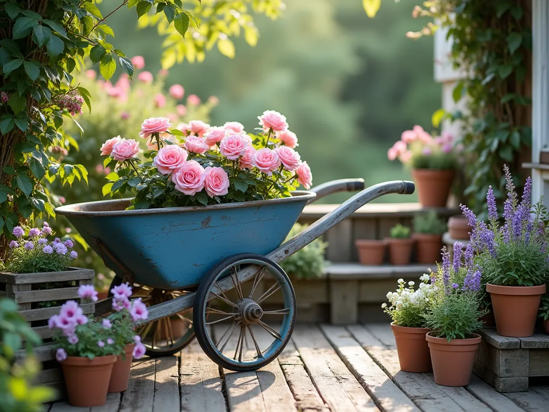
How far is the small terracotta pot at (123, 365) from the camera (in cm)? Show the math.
Edges: (127, 344), (119, 392)
Actual size: about 18.5 cm
Size in the image = sqrt((127 - 119)^2 + (392 - 344)^2) = 49 px
Focal length: about 670 px
Distance = focal length * actual size / size in the image = 670 * 18.5 / 49 = 253.0 cm
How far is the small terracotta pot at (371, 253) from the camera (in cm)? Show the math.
Edges: (355, 245), (387, 245)
Actual size: about 20.0 cm
Size in the image = 387 - 355 = 32 px
Distance = focal length * actual size / size in the image = 670 * 20.0 / 32 = 418.8 cm
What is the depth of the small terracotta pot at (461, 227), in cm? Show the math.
Edges: (460, 214), (459, 240)
Actual size: about 14.6 cm
Size in the image = sqrt((460 - 459)^2 + (240 - 214)^2) = 26 px
Distance = focal length * actual size / size in the image = 670 * 14.6 / 26 = 376.2 cm
